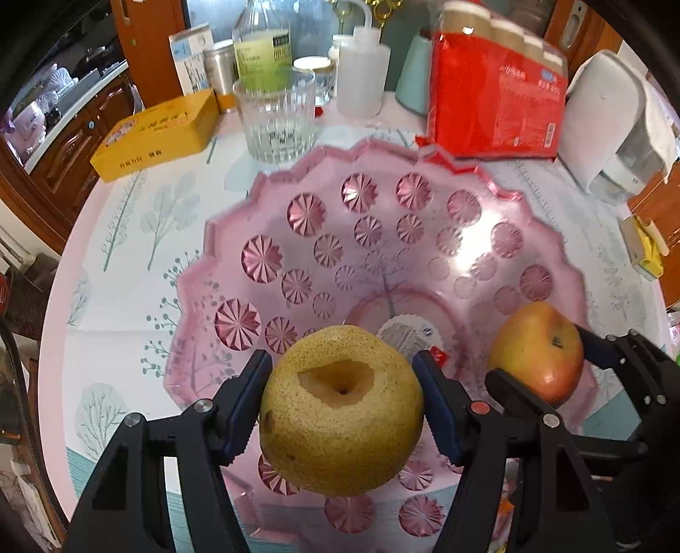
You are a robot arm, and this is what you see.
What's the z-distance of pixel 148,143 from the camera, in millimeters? Pixel 148,143 sits about 220 millimeters away.
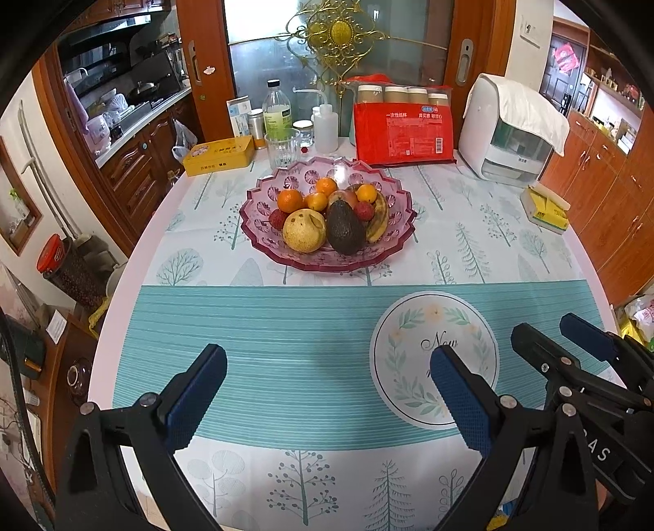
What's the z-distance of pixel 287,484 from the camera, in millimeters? Pixel 287,484 sits about 220 millimeters away.
